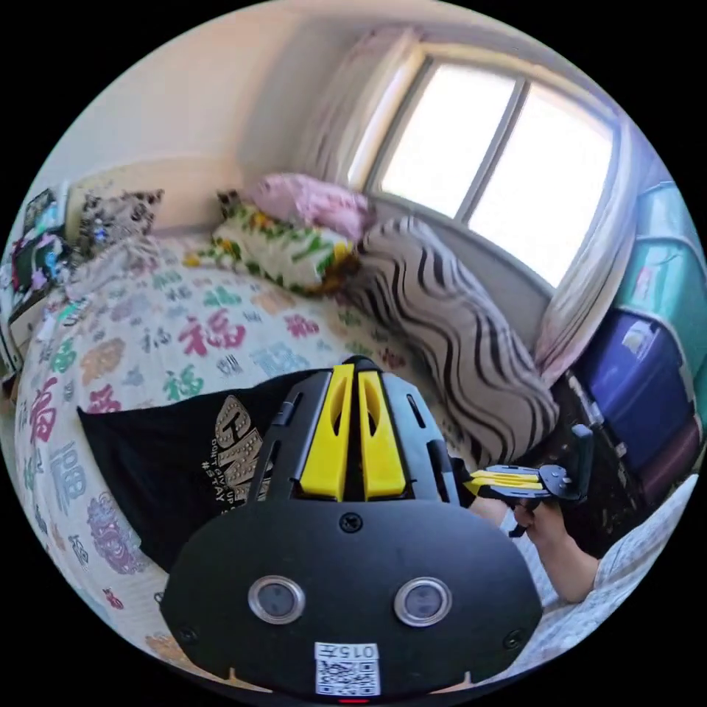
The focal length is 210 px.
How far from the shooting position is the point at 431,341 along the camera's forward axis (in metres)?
0.779

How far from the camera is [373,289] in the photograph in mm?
1135

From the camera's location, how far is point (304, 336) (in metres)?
0.867

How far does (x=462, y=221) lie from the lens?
47.78 inches

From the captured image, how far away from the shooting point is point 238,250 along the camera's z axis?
1.090 meters

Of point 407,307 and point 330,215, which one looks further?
point 330,215

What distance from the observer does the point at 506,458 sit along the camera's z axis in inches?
24.12

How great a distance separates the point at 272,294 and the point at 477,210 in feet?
5.079

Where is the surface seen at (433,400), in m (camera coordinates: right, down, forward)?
(0.344, 0.180, 0.873)

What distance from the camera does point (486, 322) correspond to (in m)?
0.732

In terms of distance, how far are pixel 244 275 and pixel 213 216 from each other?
1184mm

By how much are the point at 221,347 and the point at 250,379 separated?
0.184 metres

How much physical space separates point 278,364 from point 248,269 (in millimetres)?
793

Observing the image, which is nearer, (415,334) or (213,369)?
(213,369)

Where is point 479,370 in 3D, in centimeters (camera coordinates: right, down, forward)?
(45.7, 3.8, 68.9)

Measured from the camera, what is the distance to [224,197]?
4.254 feet

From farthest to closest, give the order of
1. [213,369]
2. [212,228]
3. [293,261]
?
1. [212,228]
2. [293,261]
3. [213,369]

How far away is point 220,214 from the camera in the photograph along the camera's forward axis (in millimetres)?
1442

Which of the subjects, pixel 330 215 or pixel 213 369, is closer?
pixel 213 369

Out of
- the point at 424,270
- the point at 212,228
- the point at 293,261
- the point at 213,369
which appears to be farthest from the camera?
the point at 212,228

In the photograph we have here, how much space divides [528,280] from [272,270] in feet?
4.971

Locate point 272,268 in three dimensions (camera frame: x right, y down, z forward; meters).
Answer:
(-0.482, -0.528, 1.071)

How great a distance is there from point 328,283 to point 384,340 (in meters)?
0.470
